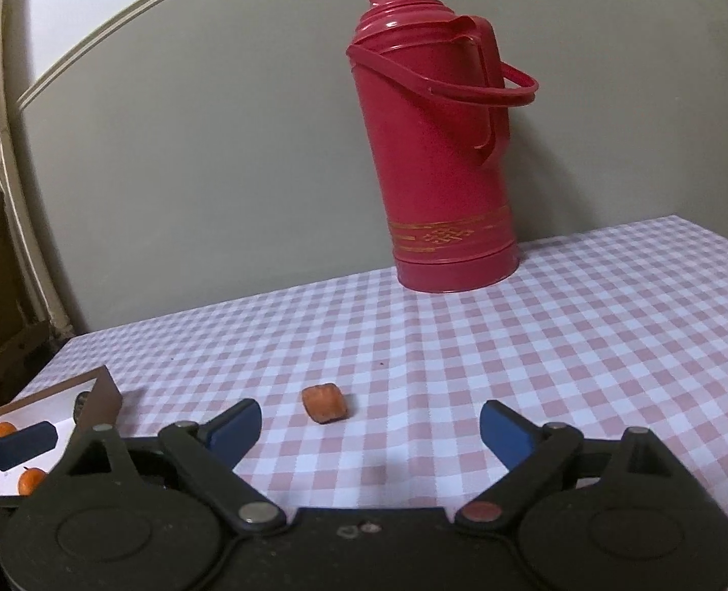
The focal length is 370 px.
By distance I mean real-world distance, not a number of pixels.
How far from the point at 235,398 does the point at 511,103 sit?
0.35m

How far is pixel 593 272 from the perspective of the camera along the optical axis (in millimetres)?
351

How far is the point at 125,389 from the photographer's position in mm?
361

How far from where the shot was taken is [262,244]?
1.783ft

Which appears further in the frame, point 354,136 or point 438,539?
point 354,136

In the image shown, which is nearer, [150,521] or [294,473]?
[150,521]

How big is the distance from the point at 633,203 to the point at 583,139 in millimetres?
128

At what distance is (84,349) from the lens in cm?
52.3

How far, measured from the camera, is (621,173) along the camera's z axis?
442mm

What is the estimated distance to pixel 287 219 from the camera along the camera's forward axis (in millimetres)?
526

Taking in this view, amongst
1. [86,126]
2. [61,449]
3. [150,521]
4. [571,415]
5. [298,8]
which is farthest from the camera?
[86,126]

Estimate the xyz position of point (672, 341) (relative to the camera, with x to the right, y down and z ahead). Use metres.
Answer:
(0.236, 0.032, 0.218)

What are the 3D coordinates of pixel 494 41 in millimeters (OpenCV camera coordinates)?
(115, -231, 272)

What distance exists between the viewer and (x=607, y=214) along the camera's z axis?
0.47 meters

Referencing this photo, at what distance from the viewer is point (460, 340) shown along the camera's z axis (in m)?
0.30

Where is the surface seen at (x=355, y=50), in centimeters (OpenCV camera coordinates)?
(-0.9, -24.3, 32.0)

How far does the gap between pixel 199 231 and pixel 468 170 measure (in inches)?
16.04

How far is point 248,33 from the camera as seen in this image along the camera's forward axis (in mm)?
426

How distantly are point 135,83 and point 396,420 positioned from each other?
61.9 centimetres

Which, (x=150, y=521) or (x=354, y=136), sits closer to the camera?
(x=150, y=521)

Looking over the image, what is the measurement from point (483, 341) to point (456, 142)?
0.19m

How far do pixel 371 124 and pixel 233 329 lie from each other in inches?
11.16

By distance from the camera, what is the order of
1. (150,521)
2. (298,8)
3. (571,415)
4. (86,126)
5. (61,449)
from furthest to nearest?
(86,126), (298,8), (61,449), (571,415), (150,521)
